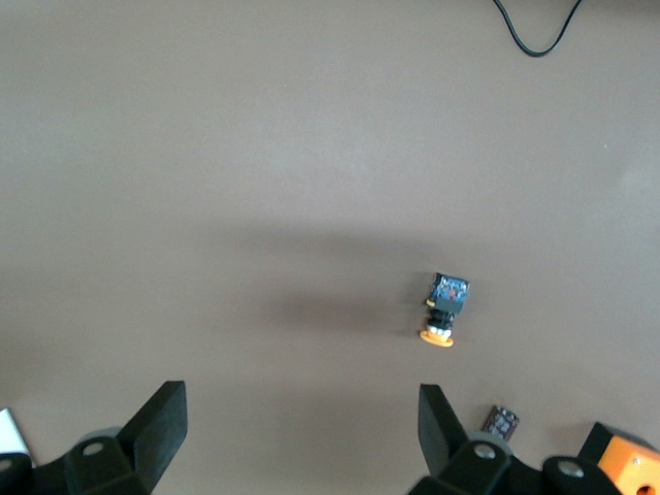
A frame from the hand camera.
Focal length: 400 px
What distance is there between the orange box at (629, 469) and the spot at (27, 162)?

30.6in

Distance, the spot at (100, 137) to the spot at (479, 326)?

19.8in

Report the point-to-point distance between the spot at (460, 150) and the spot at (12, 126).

20.5in

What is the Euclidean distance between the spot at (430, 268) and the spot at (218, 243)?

10.1in

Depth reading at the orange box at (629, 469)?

17.5in

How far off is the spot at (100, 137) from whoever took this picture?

18.2in

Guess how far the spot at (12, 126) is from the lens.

18.2in

